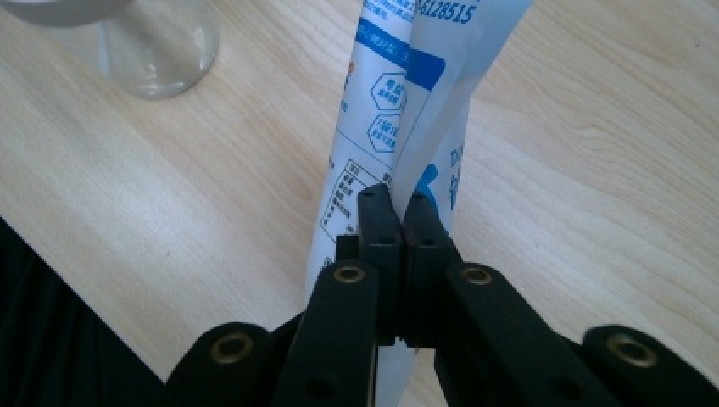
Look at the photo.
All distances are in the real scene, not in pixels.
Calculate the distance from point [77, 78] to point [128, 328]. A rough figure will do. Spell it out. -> six inches
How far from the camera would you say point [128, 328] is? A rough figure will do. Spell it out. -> eight inches
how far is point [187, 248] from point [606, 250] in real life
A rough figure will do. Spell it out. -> ten inches
